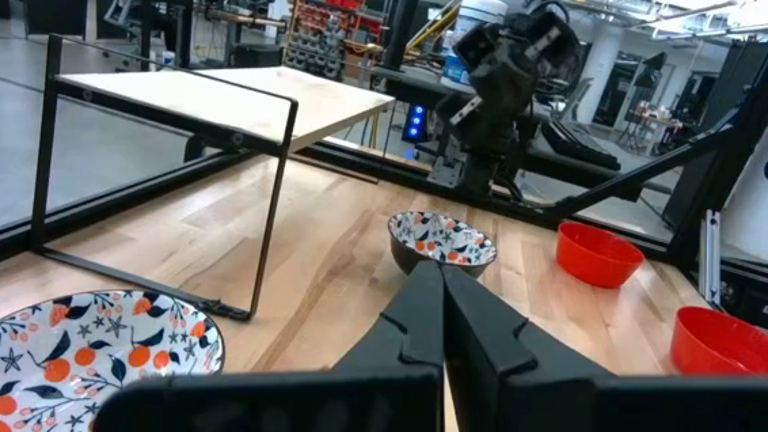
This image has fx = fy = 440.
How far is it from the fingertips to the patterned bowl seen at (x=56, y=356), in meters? Close to 0.309 meters.
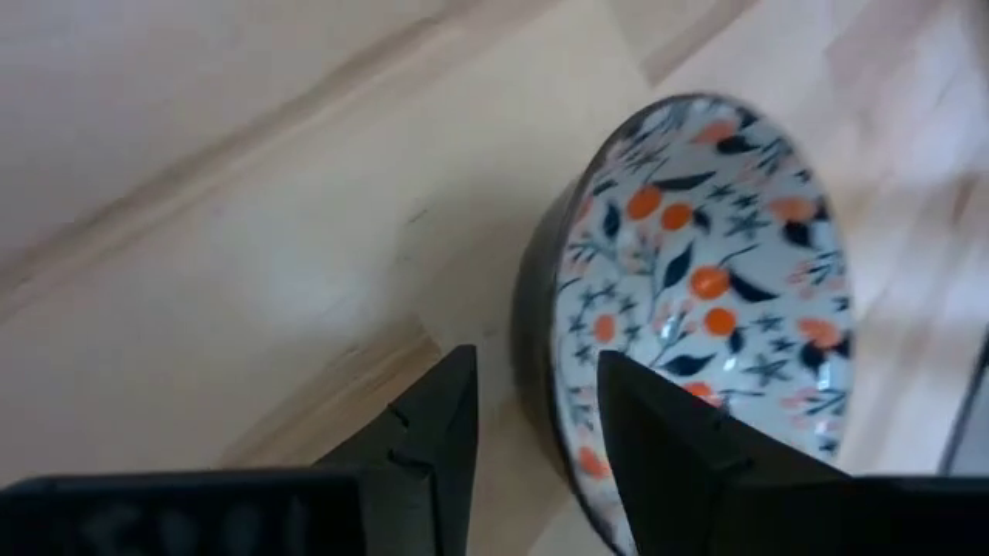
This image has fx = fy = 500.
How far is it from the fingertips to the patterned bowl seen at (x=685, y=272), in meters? Close to 0.087 meters.
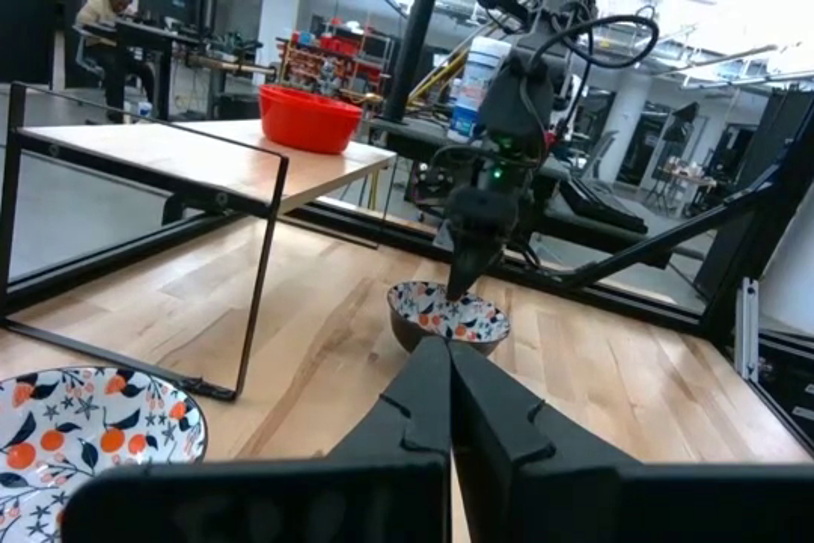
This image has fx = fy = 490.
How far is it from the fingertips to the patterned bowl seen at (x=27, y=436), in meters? Close to 0.308 meters.
